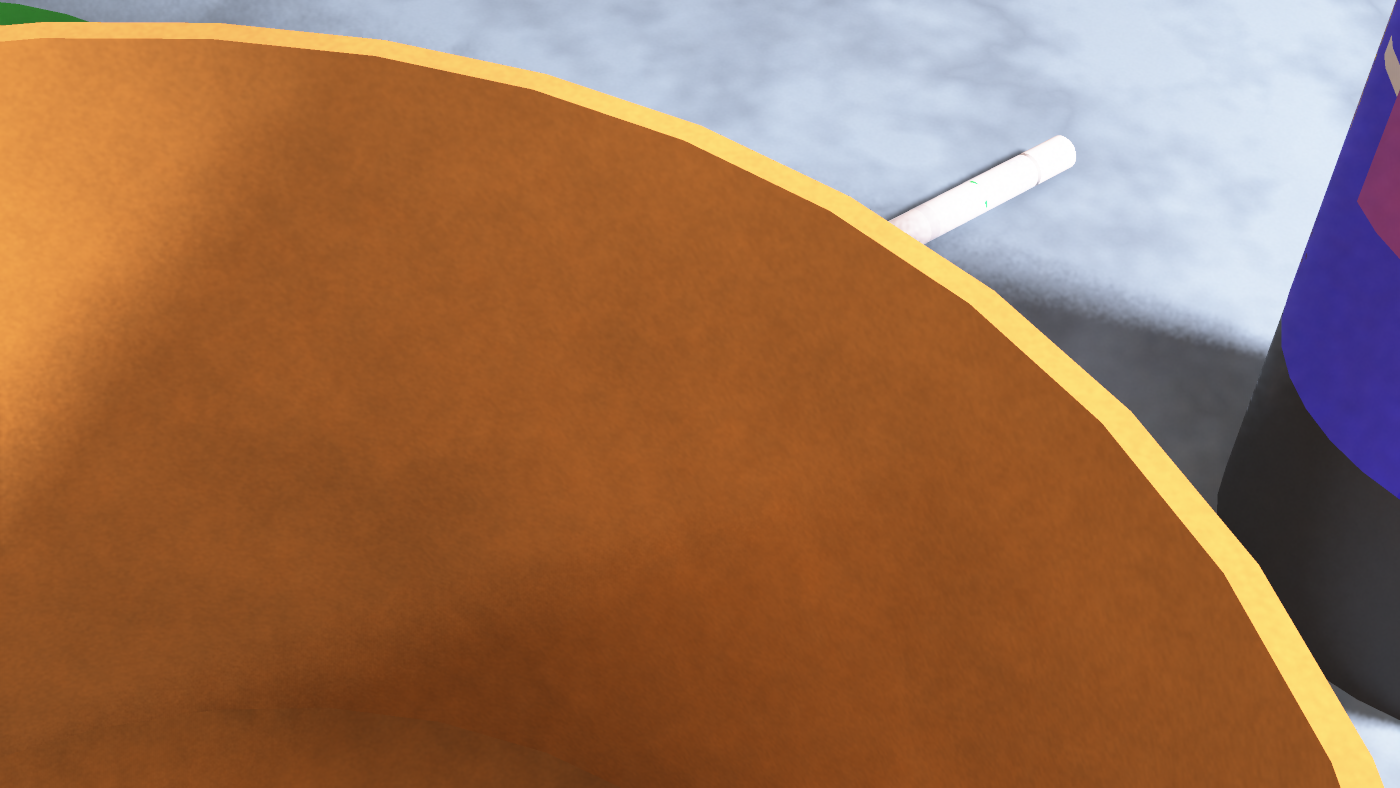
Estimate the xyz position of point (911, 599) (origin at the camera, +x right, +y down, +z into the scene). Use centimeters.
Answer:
(2.2, 2.1, 17.6)

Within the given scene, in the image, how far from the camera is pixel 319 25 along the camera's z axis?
0.39 metres

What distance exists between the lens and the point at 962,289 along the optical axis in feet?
0.50

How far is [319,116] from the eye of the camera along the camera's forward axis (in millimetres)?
179

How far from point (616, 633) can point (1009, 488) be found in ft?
0.26

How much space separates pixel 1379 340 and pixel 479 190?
126 mm

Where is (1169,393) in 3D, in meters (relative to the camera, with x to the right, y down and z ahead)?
(0.084, 0.000, 0.310)

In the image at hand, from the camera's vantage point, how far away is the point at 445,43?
38.2cm

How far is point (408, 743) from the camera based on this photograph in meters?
0.25

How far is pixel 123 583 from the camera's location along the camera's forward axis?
0.747 feet

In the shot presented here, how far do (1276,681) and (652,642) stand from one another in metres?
0.11

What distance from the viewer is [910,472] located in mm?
167

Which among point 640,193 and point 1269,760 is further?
point 640,193

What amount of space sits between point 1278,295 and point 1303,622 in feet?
0.29

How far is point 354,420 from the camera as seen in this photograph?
0.21m

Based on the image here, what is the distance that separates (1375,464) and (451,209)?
0.14 meters

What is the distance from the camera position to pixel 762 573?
19.5cm

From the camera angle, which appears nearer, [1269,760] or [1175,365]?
[1269,760]

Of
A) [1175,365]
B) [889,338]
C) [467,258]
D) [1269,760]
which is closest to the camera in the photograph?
[1269,760]

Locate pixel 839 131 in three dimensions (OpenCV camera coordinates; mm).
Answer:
(29, -55, 364)

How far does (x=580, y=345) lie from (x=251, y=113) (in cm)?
4.3

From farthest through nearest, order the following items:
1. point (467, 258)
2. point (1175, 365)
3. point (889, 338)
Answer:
point (1175, 365), point (467, 258), point (889, 338)

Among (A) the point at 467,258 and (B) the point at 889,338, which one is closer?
(B) the point at 889,338
